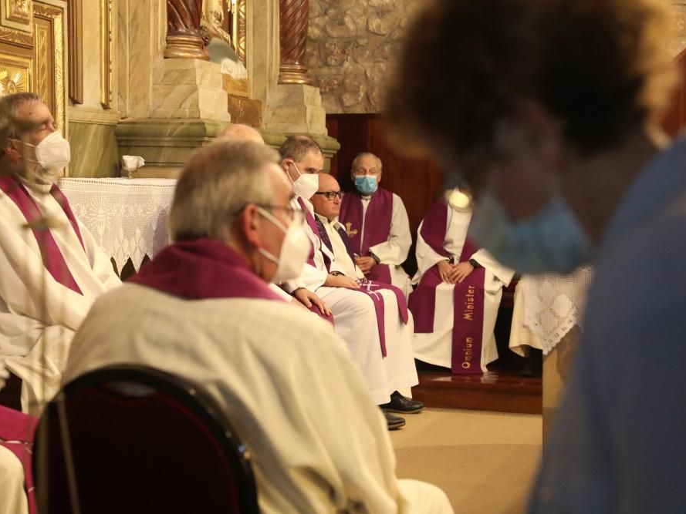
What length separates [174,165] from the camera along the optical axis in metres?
6.56

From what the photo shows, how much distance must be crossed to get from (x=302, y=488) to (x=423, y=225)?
610 cm

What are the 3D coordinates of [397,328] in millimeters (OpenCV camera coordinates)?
(342, 448, 6460)

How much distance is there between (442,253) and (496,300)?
2.03ft

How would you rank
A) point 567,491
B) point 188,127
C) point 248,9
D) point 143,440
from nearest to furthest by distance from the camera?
point 567,491, point 143,440, point 188,127, point 248,9

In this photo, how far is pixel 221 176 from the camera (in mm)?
2234

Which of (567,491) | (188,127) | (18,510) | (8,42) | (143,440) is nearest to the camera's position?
(567,491)

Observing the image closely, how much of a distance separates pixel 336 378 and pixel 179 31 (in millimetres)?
5344

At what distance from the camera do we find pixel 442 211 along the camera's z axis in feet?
26.2

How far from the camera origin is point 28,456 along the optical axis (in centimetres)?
290

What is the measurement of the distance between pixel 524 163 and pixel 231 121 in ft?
21.1

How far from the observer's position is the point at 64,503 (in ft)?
6.18

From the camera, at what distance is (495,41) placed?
1.02 metres

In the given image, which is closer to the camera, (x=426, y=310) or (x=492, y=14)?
(x=492, y=14)

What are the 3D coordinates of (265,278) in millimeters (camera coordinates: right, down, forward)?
(-180, 50, 2387)

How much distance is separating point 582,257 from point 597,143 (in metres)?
0.21

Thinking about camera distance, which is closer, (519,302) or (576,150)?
(576,150)

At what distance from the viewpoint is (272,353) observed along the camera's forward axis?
1.89 meters

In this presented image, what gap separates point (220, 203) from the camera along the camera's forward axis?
222cm

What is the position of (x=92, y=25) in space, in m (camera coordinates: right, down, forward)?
(-1.57, -1.46, 6.50)

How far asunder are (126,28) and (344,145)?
2886 mm

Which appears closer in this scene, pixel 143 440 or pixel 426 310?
pixel 143 440

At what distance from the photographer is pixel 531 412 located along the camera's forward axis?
255 inches
